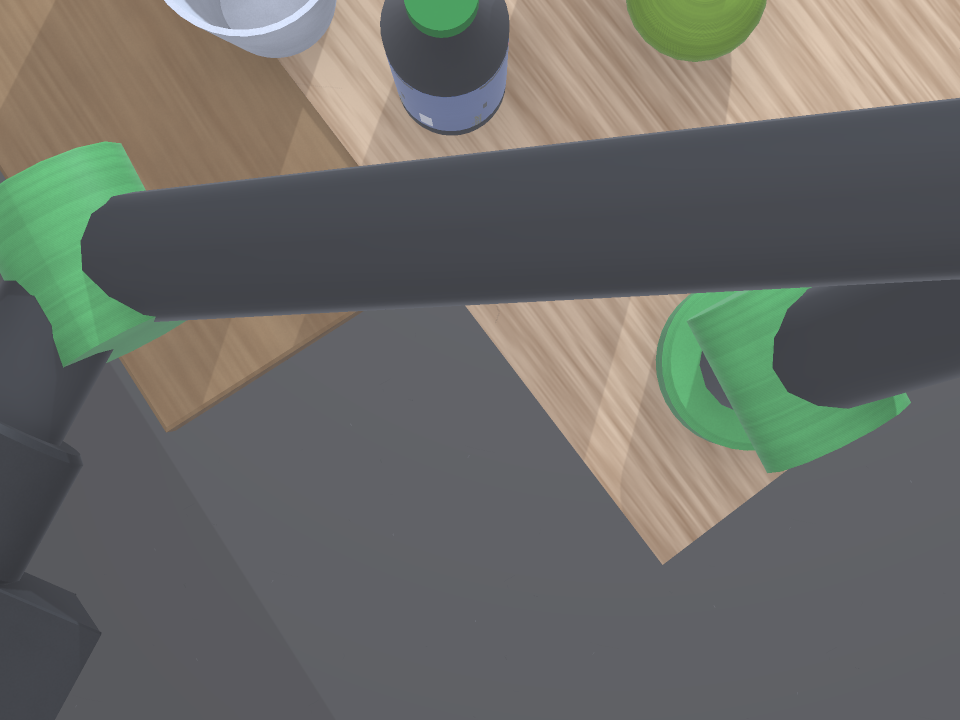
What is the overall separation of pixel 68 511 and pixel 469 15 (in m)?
1.18

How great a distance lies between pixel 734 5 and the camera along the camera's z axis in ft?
2.34

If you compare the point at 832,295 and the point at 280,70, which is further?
the point at 280,70

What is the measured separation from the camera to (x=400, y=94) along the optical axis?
0.73 meters

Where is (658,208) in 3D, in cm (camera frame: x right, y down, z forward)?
(5.3, -4.5, 44.6)

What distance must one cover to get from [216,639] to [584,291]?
1255mm

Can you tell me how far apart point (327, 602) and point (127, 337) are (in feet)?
3.58

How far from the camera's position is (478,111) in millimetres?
723

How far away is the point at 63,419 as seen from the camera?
0.59 meters

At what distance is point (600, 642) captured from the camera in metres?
1.64

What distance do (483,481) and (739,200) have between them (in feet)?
4.03

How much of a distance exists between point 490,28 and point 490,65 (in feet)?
0.06

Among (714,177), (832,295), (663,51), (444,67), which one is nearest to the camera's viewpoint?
(714,177)

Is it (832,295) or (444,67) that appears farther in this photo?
(444,67)

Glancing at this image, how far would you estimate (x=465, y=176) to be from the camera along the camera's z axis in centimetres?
48.6

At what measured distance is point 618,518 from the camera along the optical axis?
164.4 centimetres

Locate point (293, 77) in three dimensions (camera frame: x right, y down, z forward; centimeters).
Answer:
(-9.6, -14.6, 77.3)

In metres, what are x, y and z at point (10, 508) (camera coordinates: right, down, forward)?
(-0.177, 0.056, 0.567)

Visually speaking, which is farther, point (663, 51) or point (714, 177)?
point (663, 51)

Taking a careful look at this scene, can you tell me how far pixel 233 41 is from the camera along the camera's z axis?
2.292ft

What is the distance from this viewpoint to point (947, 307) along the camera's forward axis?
495 mm

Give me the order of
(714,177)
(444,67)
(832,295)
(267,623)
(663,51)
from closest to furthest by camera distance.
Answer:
(714,177) → (832,295) → (444,67) → (663,51) → (267,623)

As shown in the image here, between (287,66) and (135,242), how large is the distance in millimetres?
246
